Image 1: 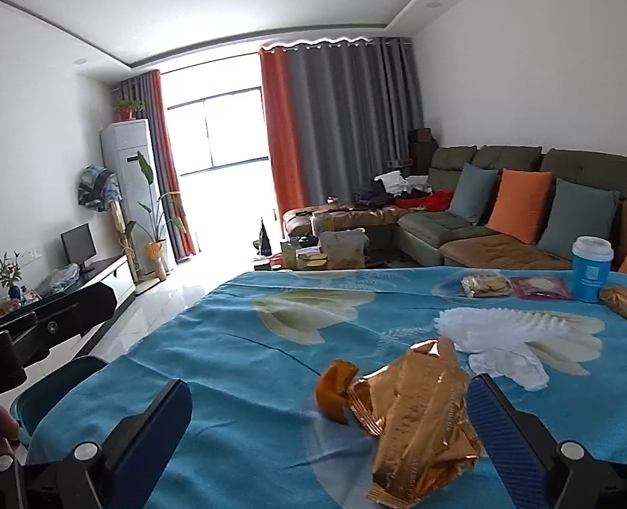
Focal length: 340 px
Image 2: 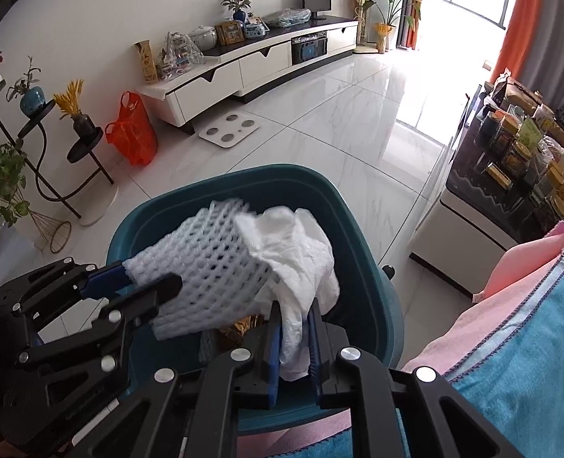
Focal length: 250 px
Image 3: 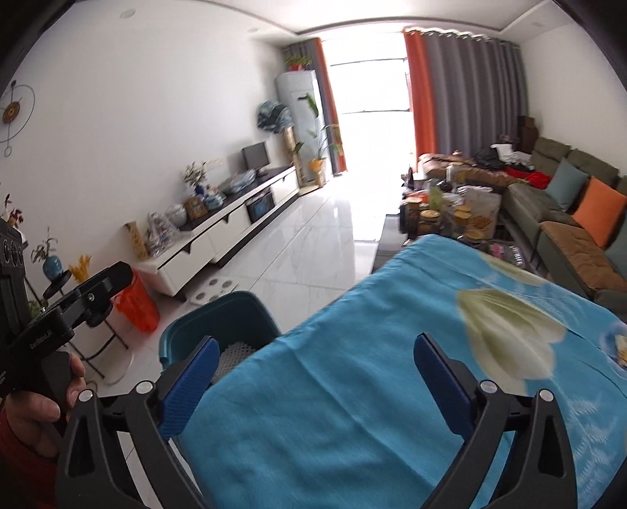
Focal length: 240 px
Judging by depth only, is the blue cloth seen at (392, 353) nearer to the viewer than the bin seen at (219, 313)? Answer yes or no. yes
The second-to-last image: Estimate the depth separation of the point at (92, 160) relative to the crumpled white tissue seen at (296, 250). 100.3cm
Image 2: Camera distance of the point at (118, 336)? 8.7cm
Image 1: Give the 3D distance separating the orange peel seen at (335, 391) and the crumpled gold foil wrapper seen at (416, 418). 8.4cm
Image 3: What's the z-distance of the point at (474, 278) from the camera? 27.6cm
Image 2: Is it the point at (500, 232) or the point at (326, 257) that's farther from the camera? the point at (500, 232)
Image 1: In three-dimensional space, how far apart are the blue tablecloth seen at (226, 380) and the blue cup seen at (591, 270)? 44.3cm
